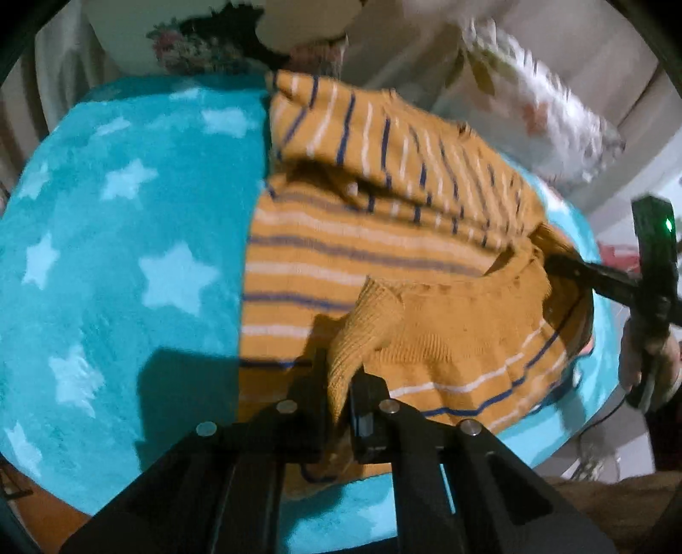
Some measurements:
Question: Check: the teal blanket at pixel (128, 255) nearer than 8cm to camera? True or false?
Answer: False.

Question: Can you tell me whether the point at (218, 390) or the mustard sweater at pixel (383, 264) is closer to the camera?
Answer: the point at (218, 390)

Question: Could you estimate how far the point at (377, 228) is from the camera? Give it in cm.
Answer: That's 20.4cm.

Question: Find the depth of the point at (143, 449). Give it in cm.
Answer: It's about 10.3cm away.

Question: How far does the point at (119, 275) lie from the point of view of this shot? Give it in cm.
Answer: Close to 13.5cm.

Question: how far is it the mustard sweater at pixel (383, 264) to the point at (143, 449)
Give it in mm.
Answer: I get 212mm.

